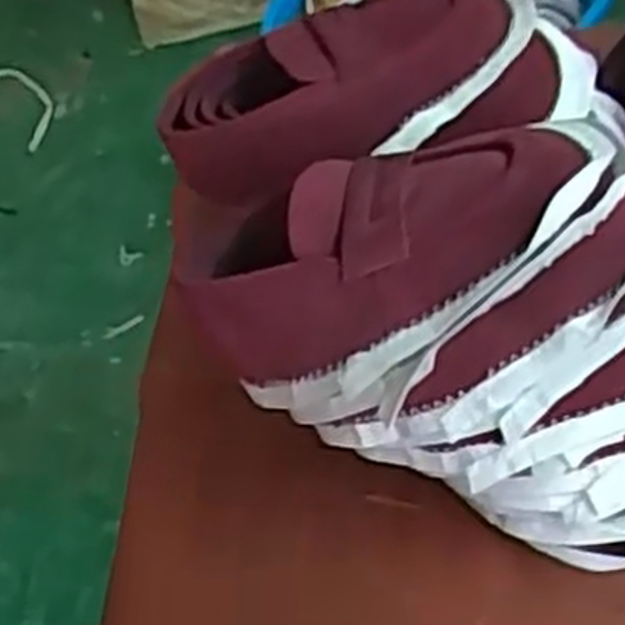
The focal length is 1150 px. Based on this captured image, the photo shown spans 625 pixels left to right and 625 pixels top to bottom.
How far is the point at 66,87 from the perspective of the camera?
2.332m

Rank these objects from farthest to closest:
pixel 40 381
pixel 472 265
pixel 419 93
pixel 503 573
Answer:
pixel 40 381
pixel 419 93
pixel 503 573
pixel 472 265

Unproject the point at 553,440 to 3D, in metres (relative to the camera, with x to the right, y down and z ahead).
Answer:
(0.118, 0.063, 0.554)

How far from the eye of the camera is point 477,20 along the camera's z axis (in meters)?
0.713

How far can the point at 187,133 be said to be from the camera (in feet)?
2.380

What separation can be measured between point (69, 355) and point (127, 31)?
902mm

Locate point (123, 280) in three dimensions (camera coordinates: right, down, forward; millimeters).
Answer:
(-310, -52, 1921)

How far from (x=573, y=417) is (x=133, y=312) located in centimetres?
135.4

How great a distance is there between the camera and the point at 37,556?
62.66 inches

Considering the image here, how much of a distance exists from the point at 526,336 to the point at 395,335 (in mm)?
63

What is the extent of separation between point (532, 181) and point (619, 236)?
1.98 inches

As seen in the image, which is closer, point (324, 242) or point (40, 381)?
point (324, 242)

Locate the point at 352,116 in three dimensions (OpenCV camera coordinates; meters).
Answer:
(0.024, -0.115, 0.687)

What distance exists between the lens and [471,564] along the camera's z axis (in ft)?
1.998

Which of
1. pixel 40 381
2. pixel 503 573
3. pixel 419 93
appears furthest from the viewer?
pixel 40 381

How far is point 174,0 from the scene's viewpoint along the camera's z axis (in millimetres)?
2332

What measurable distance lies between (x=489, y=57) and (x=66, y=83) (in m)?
1.777

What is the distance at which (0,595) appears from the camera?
5.226 ft

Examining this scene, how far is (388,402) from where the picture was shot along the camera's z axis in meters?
0.555

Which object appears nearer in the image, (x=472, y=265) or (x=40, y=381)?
(x=472, y=265)

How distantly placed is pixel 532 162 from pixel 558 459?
5.68 inches

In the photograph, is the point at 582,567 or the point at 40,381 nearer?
the point at 582,567

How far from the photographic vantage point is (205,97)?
2.467 ft
